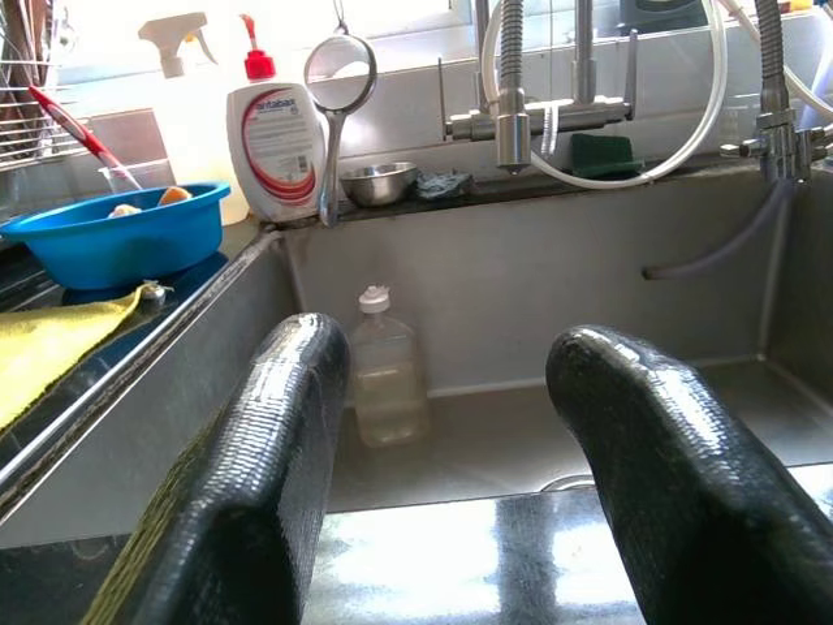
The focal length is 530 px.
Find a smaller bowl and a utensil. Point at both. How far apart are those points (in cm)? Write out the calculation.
Smaller bowl: pixel (378, 185), depth ≈ 53.0 cm
Utensil: pixel (342, 55), depth ≈ 53.3 cm
Difference in the image plane ≈ 13.8 cm
Depth difference = 53.3 - 53.0 = 0.3 cm
Straight-line distance = √(difference in the image plane² + depth difference²) = √(13.8² + 0.3²) = 13.8 cm
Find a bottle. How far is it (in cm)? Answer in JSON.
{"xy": [388, 387], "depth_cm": 53.6}
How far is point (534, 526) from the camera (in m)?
0.125
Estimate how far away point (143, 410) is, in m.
0.269
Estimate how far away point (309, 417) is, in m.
0.069
